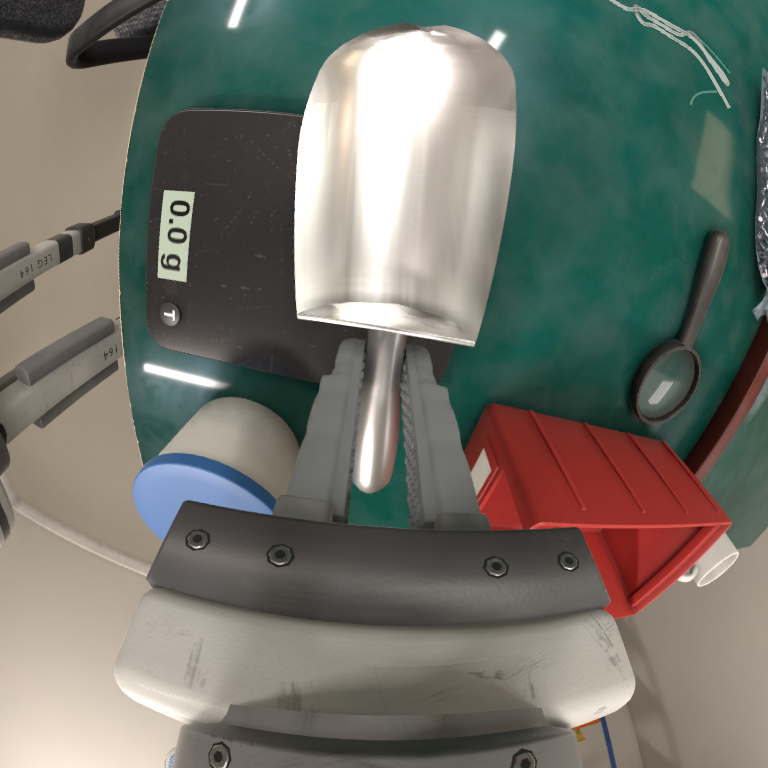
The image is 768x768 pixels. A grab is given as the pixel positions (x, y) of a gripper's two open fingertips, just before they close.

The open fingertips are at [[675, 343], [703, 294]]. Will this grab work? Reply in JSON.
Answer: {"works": false, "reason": "too_narrow"}

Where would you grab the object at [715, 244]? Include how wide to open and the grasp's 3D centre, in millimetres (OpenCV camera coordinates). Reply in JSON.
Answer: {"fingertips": [[652, 330], [706, 327]], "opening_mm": 73, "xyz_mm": [257, -48, 235]}

